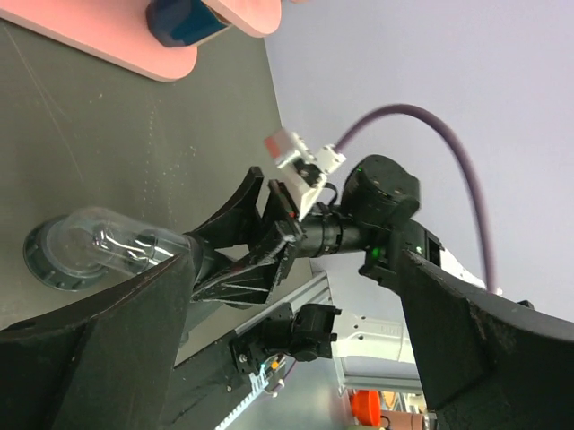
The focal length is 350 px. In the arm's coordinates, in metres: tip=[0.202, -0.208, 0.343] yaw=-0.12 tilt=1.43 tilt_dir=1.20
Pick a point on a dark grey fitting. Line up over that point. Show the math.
Dark grey fitting: at (42, 264)
Going straight down, the gripper lands: left of the picture
Offset right in the picture ≈ 0.028 m
Offset up in the picture ≈ 0.048 m
Picture right, in the arm's axes = (cos(yaw), sin(yaw)) = (cos(-0.12), sin(-0.12)) = (0.993, -0.120)
Picture up, in the arm's axes = (-sin(yaw), cos(yaw)) = (0.120, 0.993)
Move = offset right × picture right + offset up × picture up = 0.028 × (0.993, -0.120) + 0.048 × (0.120, 0.993) = (0.034, 0.044) m
New position = tip + move = (0.202, -0.208) + (0.034, 0.044) = (0.236, -0.164) m
Length of the move = √(0.034² + 0.044²) = 0.056 m
Lined up already (within 0.02 m)? 0.056 ≥ 0.02, so no
